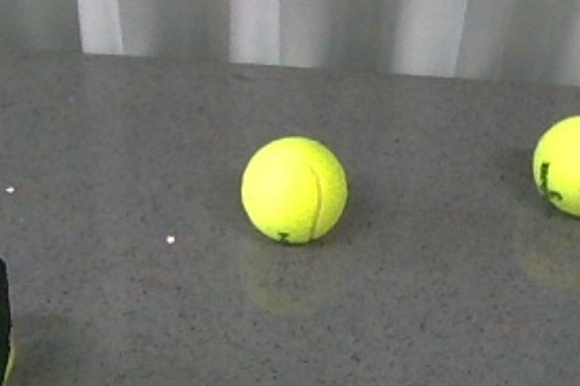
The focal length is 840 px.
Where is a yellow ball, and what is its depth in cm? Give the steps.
Position in the image: (295, 185)
Edge pixels: (294, 137), (294, 242)
Apparent size = 242 - 137 = 105 px
Actual size ~ 6.6 cm
Depth = focal length * actual size / apparent size = 840 * 6.6 / 105 = 52.8 cm
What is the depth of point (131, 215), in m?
0.560
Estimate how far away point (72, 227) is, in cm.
54.7
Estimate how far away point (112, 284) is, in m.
0.504
